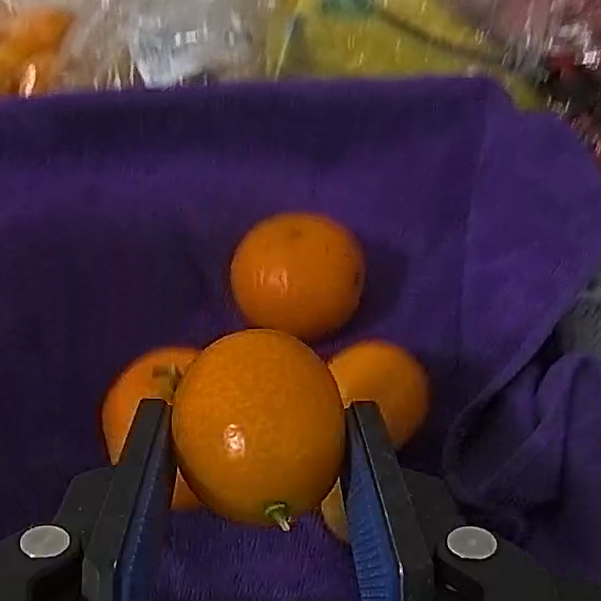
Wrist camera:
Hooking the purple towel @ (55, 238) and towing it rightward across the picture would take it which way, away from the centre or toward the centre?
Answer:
Toward the centre
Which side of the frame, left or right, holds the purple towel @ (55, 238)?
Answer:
Left
